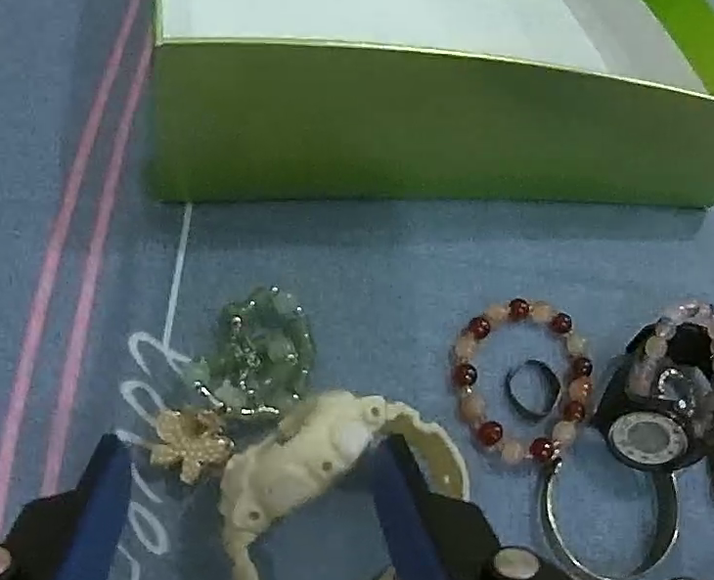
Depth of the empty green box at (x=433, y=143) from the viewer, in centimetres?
From where the picture was taken, the empty green box at (x=433, y=143) is about 19.7 centimetres away.
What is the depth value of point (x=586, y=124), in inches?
The estimated depth of point (x=586, y=124) from the camera is 7.9 inches.
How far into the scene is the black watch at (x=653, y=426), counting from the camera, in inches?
The black watch at (x=653, y=426) lies at roughly 7.0 inches from the camera.
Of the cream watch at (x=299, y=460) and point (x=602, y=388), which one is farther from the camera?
Looking at point (x=602, y=388) and the cream watch at (x=299, y=460), the one further back is point (x=602, y=388).
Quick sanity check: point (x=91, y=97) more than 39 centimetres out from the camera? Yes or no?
no
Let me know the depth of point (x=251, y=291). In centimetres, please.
From the lens, point (x=251, y=291) is about 18.2 centimetres away.
